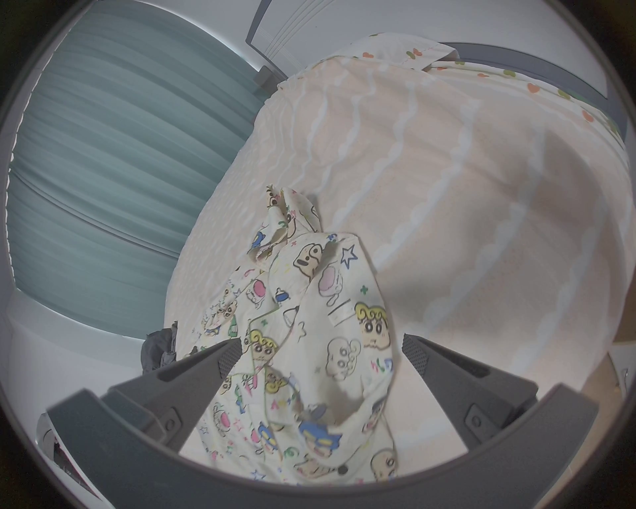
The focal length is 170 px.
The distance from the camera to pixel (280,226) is 21.1 centimeters.
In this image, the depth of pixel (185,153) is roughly 98.4 centimeters.
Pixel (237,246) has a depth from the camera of 39.7 centimeters.
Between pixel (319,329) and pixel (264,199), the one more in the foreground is pixel (319,329).
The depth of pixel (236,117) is 105.2 centimeters.
